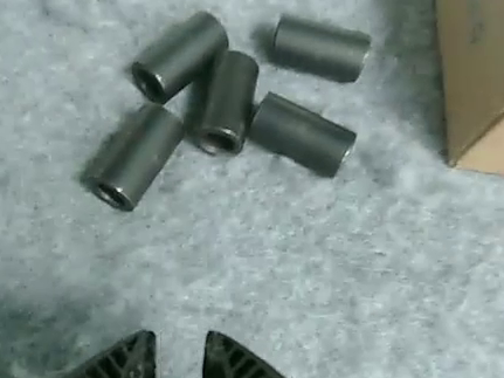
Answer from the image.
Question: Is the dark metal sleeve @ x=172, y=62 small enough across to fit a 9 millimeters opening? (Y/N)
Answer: N.

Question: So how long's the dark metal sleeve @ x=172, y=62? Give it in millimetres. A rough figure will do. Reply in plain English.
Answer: Based on the photo, the length of the dark metal sleeve @ x=172, y=62 is estimated at 37 millimeters.

